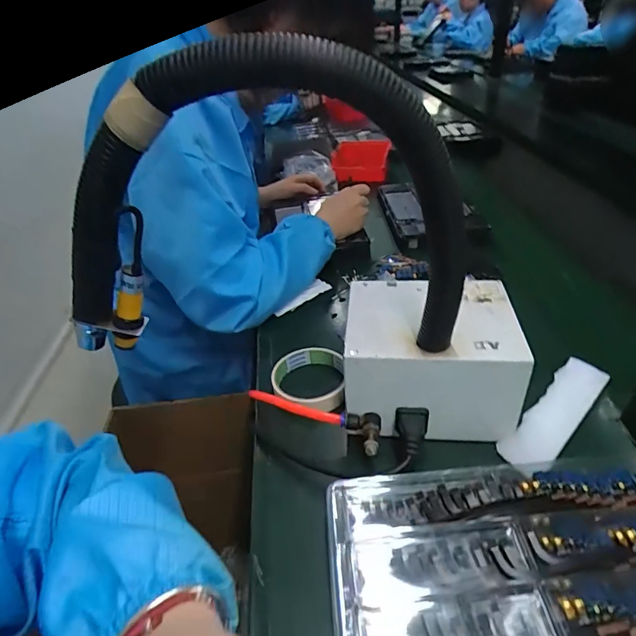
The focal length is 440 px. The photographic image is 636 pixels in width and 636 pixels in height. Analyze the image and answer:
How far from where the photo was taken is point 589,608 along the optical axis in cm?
28.5

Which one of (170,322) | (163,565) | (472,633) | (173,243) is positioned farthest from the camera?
(170,322)

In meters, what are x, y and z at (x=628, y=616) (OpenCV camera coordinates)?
(0.199, 0.191, 0.282)

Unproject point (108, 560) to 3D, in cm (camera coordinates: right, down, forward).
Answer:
(-11.4, 13.2, 24.2)

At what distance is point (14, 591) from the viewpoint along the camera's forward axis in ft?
0.867

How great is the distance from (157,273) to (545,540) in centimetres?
52.8

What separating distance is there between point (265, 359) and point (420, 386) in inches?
8.87

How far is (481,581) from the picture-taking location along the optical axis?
0.979ft

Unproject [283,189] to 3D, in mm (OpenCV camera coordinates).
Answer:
(-71, -266, 906)

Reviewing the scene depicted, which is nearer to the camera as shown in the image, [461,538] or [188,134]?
[461,538]

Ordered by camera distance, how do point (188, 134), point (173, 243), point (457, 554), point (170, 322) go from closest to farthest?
point (457, 554) < point (188, 134) < point (173, 243) < point (170, 322)

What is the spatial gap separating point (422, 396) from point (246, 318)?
275mm

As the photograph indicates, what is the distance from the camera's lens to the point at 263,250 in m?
0.606

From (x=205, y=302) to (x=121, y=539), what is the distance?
1.150ft

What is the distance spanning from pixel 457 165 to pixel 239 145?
0.804 meters

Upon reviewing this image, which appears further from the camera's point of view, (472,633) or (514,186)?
(514,186)

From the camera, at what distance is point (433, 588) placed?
0.299m

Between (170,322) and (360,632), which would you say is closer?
(360,632)

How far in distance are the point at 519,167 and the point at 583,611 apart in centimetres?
134.8

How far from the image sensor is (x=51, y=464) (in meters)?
0.315

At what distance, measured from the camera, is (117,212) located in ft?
0.969

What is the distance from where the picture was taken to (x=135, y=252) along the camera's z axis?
323mm

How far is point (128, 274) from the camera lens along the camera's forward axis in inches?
12.61
